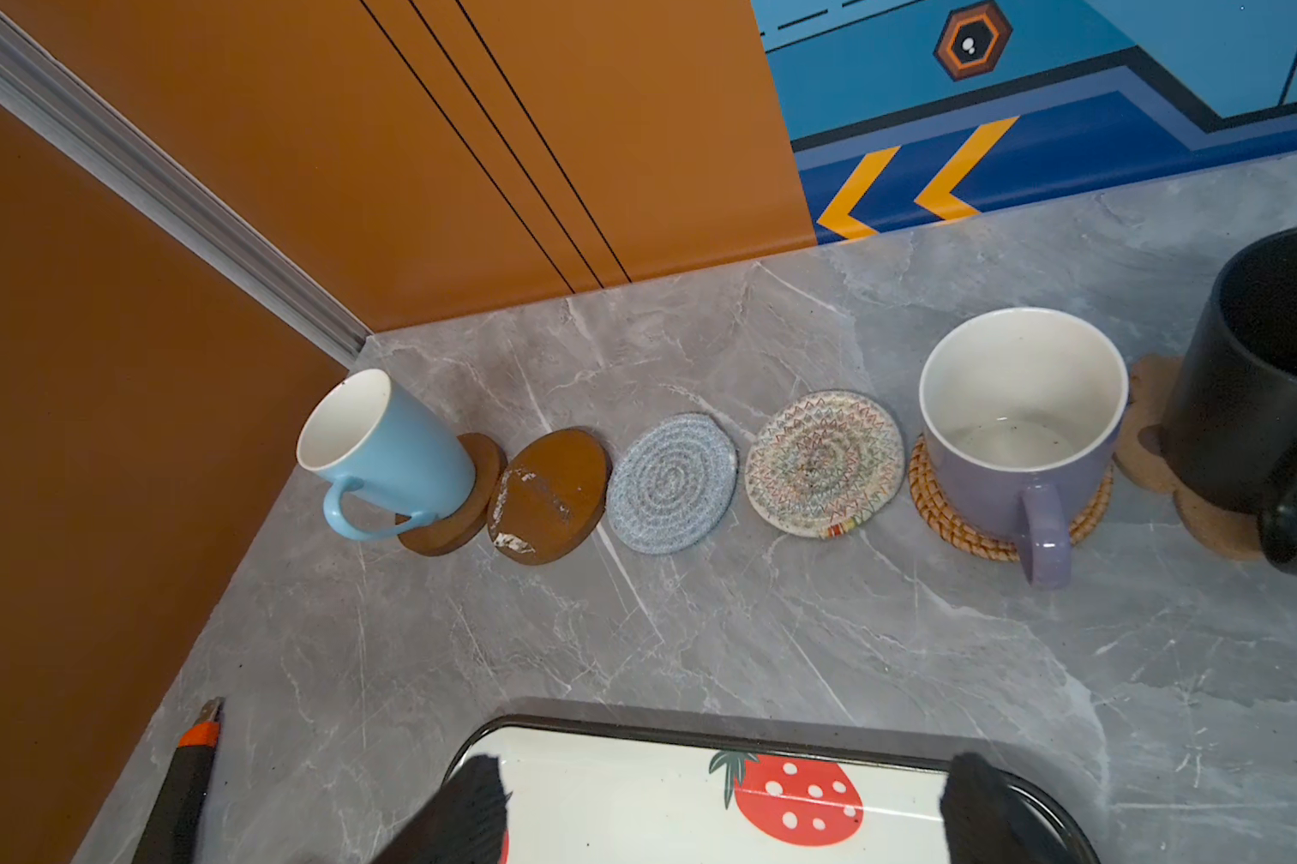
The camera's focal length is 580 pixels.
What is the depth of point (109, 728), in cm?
50.0
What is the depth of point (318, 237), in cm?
63.0
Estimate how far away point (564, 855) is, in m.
0.322
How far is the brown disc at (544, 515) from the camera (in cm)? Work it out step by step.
Physical span ≈ 10.9 cm
Edges: (529, 564), (573, 428)
Span in pixels = √((573 − 529)² + (564 − 428)²) = 143 px
Depth = focal length × physical span ÷ span in pixels = 580 × 10.9 ÷ 143 = 44.2 cm
